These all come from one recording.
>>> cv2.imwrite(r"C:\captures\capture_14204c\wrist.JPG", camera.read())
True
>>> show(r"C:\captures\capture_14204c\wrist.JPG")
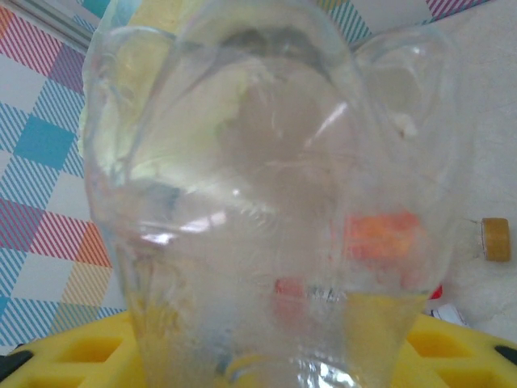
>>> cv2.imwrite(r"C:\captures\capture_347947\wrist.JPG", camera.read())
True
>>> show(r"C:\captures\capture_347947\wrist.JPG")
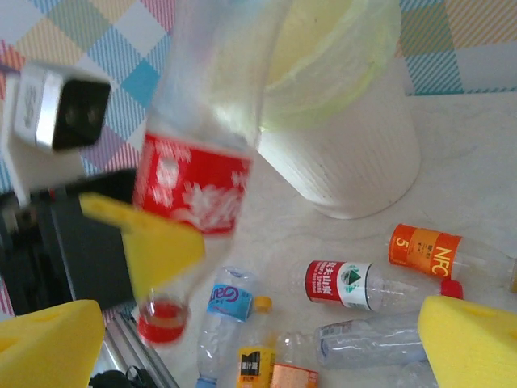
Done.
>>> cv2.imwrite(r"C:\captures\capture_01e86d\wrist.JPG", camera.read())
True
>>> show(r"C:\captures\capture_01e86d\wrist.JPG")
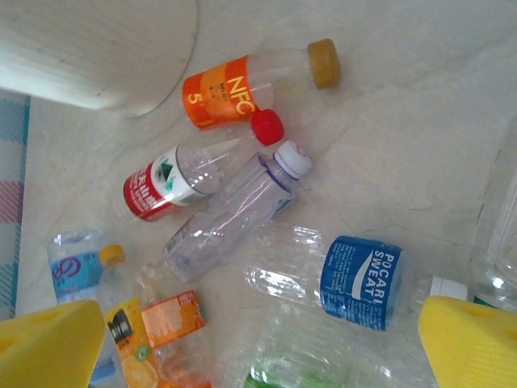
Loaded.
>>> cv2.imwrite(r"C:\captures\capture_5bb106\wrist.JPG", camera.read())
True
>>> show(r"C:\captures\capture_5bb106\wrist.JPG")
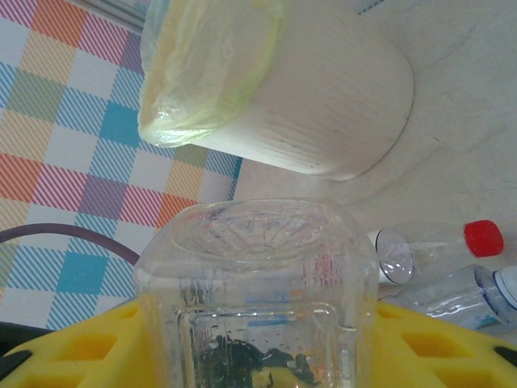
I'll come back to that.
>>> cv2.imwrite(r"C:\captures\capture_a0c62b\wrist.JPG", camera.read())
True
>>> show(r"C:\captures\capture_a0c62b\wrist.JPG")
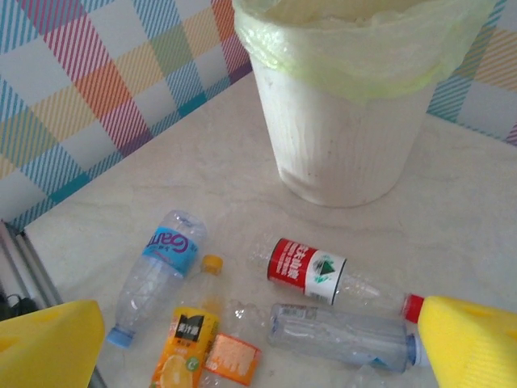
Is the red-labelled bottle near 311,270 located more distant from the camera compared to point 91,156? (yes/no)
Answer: No
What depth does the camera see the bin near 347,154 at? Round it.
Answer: Around 41cm
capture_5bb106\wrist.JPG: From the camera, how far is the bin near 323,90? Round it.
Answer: Around 34cm
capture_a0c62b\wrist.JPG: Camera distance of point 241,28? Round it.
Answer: Around 35cm
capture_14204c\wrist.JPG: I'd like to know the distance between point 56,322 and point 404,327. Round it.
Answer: Around 77cm
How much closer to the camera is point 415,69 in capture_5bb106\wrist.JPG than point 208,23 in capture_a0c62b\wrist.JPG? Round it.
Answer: 30cm
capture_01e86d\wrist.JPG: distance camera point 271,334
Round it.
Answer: Around 31cm
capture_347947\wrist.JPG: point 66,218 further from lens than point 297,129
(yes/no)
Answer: No
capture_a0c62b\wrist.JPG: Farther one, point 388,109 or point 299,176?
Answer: Point 299,176
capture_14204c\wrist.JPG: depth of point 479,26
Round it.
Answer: Around 40cm
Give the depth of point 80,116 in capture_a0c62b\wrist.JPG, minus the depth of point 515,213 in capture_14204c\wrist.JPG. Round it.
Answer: 32cm
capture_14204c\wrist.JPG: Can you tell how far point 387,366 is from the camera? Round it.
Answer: Around 6cm
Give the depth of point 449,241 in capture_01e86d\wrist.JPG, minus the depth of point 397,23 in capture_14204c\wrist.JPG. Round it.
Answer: -25cm
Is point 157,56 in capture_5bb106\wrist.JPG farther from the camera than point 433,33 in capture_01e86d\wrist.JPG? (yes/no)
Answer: Yes
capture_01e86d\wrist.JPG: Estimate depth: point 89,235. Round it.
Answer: Around 44cm
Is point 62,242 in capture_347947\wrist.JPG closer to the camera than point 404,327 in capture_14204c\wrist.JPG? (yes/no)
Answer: No
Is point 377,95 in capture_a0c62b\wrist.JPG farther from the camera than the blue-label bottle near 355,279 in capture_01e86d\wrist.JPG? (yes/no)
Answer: Yes
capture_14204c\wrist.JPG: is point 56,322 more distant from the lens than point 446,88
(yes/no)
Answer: Yes
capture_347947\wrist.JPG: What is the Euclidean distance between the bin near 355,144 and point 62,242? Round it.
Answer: Around 35cm
